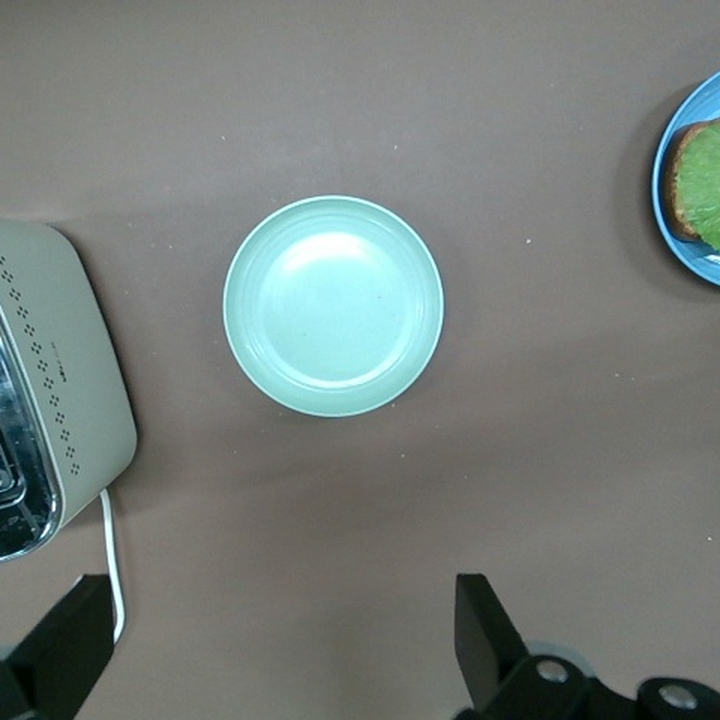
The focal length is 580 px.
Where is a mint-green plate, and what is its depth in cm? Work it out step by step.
Position in the image: (333, 285)
Edge pixels: (224, 306), (443, 306)
Span in pixels = 443 - 224 = 219 px
True span: about 19.8 cm
Depth = focal length * true span / span in pixels = 580 * 19.8 / 219 = 52.4 cm
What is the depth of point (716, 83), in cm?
49.2
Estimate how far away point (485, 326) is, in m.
0.548
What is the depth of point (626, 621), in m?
0.596
